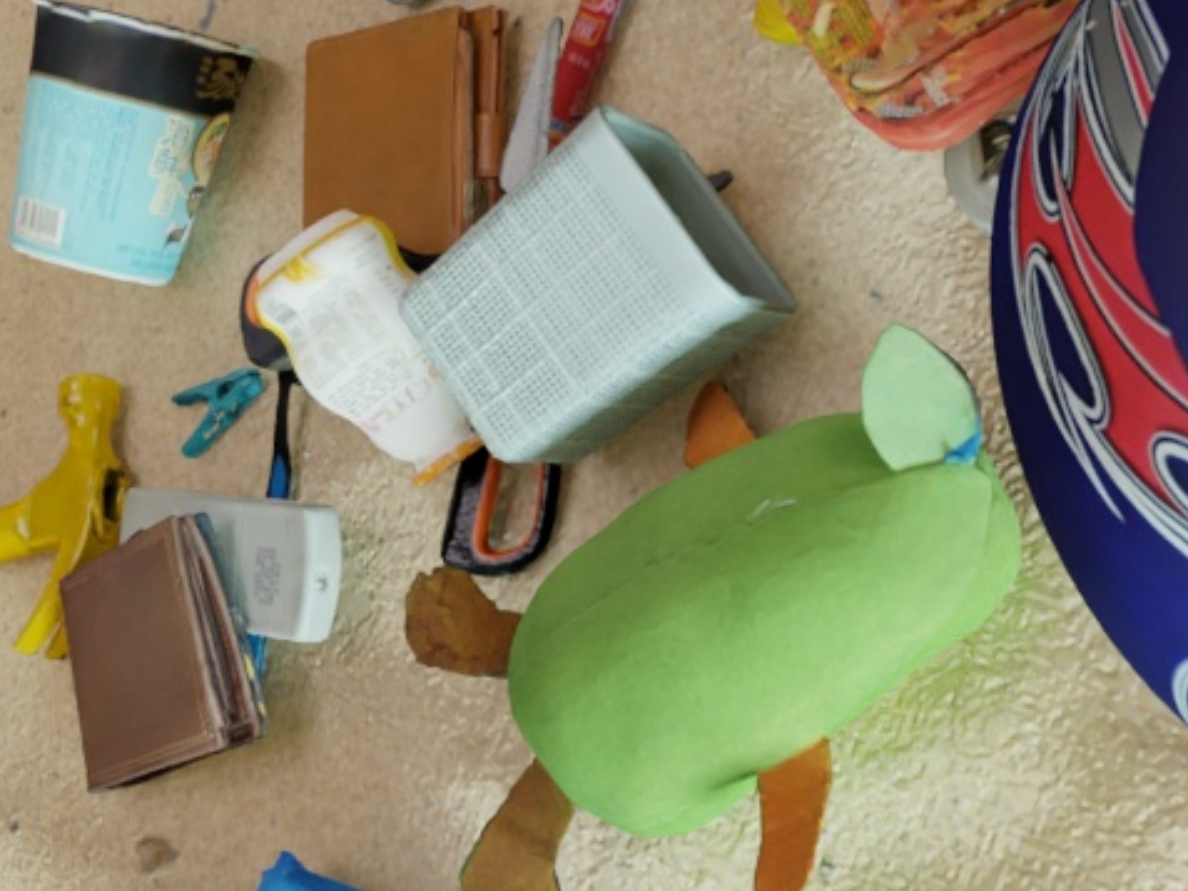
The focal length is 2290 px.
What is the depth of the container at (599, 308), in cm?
85.4
